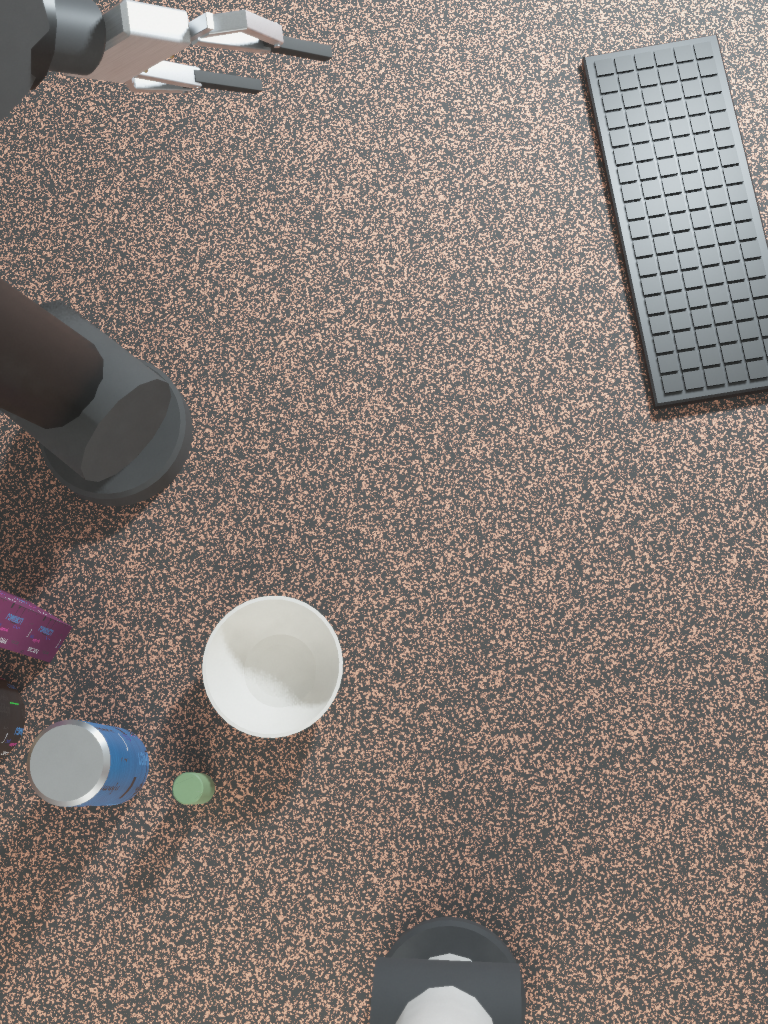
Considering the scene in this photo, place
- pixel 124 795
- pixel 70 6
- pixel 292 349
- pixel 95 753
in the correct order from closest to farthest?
1. pixel 70 6
2. pixel 95 753
3. pixel 124 795
4. pixel 292 349

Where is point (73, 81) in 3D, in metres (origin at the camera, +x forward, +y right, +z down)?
(1.192, -0.312, -0.432)

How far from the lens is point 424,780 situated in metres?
1.011

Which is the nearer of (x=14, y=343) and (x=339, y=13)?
(x=14, y=343)

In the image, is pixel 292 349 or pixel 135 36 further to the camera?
pixel 292 349

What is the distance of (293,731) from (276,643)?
91mm

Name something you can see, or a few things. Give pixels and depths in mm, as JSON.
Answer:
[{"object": "bowl", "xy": [272, 666], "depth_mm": 1038}, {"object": "cylinder", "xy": [193, 788], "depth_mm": 976}]

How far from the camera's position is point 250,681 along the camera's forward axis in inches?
40.80

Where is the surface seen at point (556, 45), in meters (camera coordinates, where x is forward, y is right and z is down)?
(1.163, 0.169, -0.456)

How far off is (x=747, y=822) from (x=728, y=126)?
631 millimetres

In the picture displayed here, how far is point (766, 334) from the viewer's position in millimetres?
1062

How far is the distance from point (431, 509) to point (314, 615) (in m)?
0.146

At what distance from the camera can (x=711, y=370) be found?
1058 millimetres

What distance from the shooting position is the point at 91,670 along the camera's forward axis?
41.47 inches

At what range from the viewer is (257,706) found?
102.7 cm

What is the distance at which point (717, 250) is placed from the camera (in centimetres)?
108.7

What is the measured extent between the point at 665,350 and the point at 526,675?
316 mm

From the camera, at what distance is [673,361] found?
3.486ft
